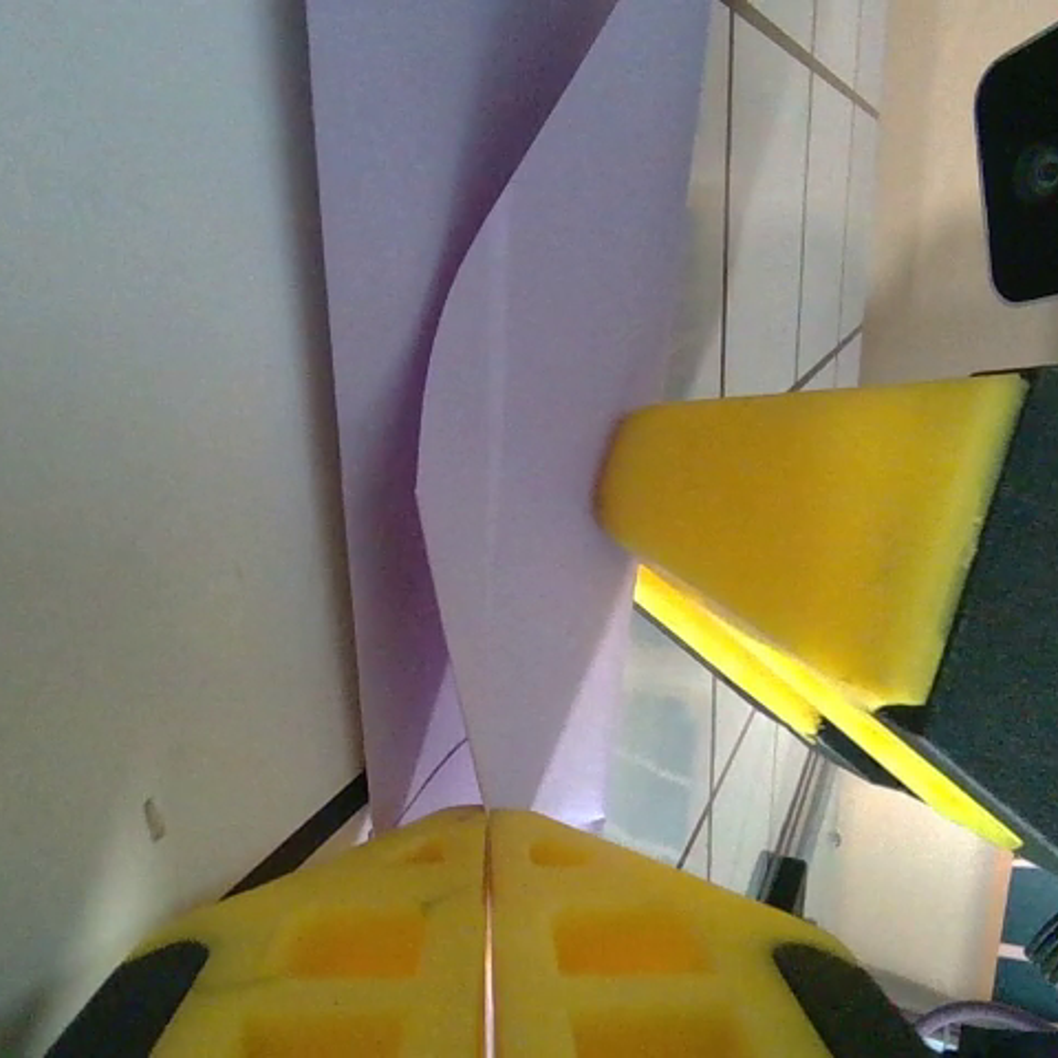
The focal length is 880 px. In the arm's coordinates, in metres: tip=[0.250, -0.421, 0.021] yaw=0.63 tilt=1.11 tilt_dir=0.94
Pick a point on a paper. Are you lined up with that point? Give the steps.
Paper: at (505, 142)
Spot straight below the gripper: (392, 825)
Offset right in the picture ~ 0.025 m
Offset up in the picture ~ 0.078 m
Picture right, in the arm's axes = (cos(yaw), sin(yaw)) = (cos(0.63), sin(0.63)) = (0.808, 0.589)
Picture up, in the arm's axes = (-sin(yaw), cos(yaw)) = (-0.589, 0.808)
Move = offset right * picture right + offset up * picture up = 0.025 * (0.808, 0.589) + 0.078 * (-0.589, 0.808) = (-0.026, 0.078) m
Target = tip + move = (0.250, -0.421) + (-0.026, 0.078) = (0.224, -0.343) m
Distance to move = sqrt((-0.026)**2 + 0.078**2) = 0.082 m
Lined up (within 0.02 m)? 0.082 >= 0.02, so no
